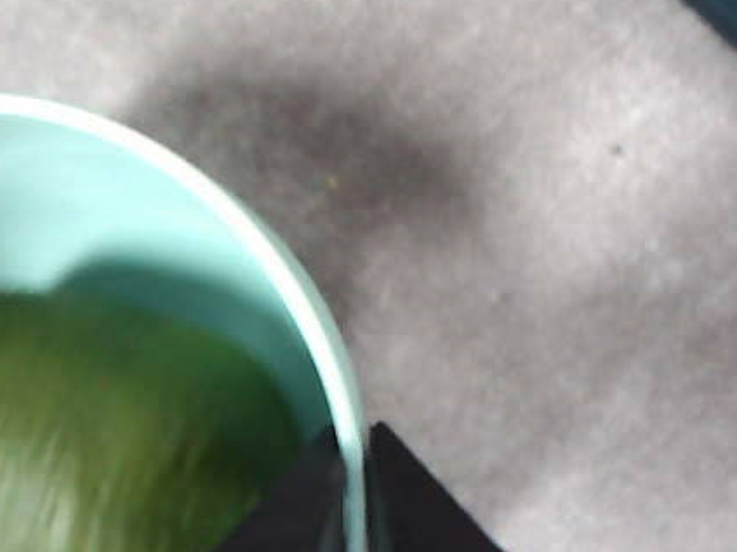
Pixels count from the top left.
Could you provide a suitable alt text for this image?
Close-up of a teal container with a green item inside, on a grey surface.
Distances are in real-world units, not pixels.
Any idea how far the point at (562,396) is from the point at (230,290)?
70 mm.
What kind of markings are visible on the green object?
It has blurry, pale streaks on its surface.
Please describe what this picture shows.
The picture shows a close view of a light teal, round-rimmed container holding a blurry green object, set against a mottled grey surface, with dark gripper tips at the bottom edge.
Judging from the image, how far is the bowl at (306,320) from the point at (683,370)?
84 mm.
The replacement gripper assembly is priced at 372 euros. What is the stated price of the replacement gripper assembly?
The stated price is 372 euros.
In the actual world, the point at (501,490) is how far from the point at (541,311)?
39 mm.
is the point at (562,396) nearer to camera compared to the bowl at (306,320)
No.
